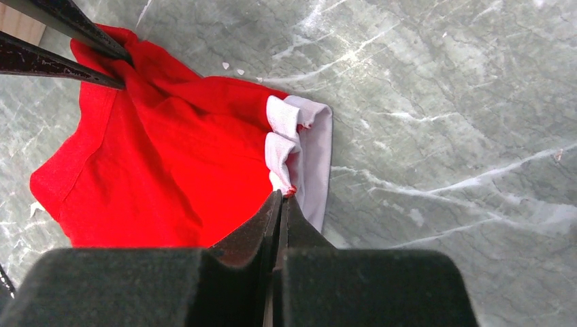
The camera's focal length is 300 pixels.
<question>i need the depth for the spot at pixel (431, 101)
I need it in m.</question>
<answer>Around 0.133 metres</answer>
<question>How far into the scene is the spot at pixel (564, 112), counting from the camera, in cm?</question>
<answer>Around 11.5 centimetres</answer>
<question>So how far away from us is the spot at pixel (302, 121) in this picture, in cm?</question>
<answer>Around 14.9 centimetres</answer>
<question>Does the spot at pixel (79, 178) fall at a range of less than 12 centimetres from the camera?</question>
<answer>No</answer>
